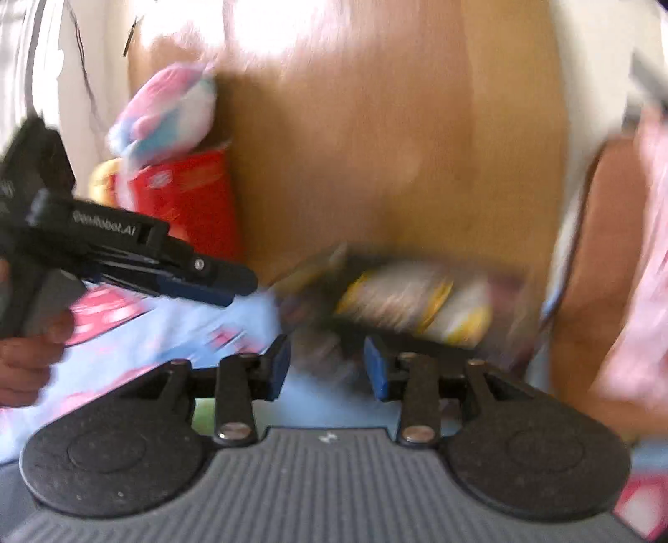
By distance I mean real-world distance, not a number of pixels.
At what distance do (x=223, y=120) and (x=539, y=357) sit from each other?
0.507 m

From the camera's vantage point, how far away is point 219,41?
1.185 feet

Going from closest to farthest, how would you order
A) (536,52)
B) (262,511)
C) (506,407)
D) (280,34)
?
(262,511) < (506,407) < (536,52) < (280,34)

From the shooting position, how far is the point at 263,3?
30.4 centimetres

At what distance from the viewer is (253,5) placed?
31.1 cm

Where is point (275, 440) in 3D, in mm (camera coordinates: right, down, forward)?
(-10, 34, 55)

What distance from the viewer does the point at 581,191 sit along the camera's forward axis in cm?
22.2

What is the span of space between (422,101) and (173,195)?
1.003ft

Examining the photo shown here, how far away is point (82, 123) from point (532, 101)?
880 millimetres

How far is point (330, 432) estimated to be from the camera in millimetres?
57

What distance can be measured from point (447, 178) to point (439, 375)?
25.7 centimetres

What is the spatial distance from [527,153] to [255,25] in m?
0.375

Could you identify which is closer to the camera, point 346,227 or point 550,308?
point 550,308

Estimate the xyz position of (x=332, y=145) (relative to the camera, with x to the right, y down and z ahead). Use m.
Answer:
(0.008, -0.142, 0.342)

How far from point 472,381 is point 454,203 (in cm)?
26.3

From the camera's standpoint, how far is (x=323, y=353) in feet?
0.786

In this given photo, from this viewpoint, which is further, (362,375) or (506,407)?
(362,375)

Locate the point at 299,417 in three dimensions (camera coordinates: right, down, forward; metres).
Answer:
(-0.020, 0.114, 0.217)

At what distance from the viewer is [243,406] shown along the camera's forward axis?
0.066m

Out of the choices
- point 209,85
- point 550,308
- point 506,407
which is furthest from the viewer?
point 209,85

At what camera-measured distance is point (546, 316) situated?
28.1cm

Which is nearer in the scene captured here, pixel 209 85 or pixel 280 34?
pixel 280 34

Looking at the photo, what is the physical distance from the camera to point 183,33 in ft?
1.255
